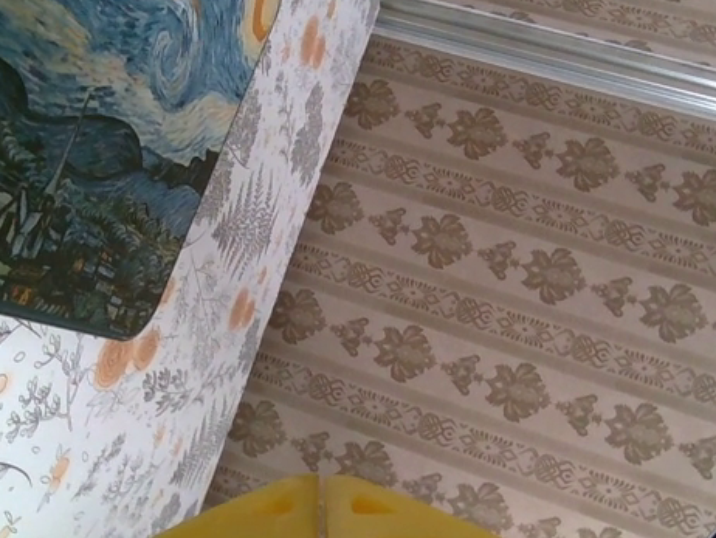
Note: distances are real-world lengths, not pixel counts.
The Euclidean distance from the point at (378,272) to the point at (657,478) measures 38 centimeters.
A string stretched from the point at (340,464) to the point at (290,219) would measure 29 centimeters.
Relative to the camera, the point at (237,96) sits at a depth of 19 centimeters.
The estimated depth of the point at (657,478) from the camera is 68 centimeters.
The point at (566,476) and the point at (287,348) sit about 35 centimeters from each other.
Looking through the camera, the point at (378,272) is about 73 centimeters away.
